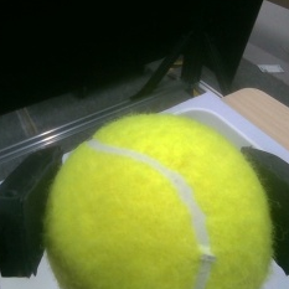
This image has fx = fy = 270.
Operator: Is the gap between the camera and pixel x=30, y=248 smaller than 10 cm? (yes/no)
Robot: yes
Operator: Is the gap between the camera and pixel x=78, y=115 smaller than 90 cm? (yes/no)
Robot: no
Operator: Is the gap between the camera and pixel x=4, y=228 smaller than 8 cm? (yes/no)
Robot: yes
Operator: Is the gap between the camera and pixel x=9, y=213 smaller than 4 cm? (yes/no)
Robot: no
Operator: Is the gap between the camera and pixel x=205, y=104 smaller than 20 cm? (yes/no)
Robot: no
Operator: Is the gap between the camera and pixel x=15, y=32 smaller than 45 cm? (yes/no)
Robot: no
